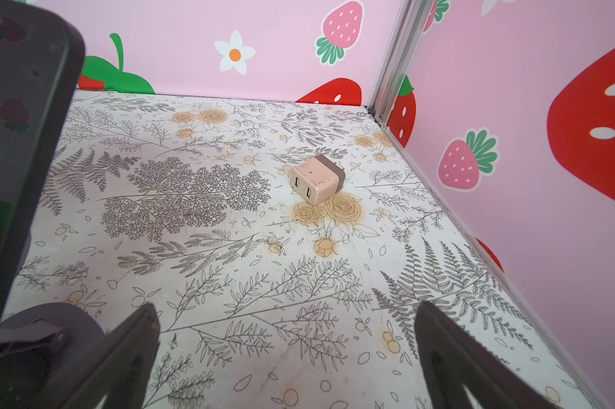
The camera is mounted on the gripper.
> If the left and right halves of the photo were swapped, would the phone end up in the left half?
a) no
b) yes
a) no
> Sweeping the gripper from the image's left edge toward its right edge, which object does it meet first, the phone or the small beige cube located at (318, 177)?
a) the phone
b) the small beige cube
a) the phone
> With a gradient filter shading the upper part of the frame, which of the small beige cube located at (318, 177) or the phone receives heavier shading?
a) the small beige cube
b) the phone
b) the phone
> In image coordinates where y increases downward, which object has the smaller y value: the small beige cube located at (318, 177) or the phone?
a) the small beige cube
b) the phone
b) the phone
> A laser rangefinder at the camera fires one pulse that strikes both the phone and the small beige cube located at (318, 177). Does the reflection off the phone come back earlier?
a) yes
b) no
a) yes
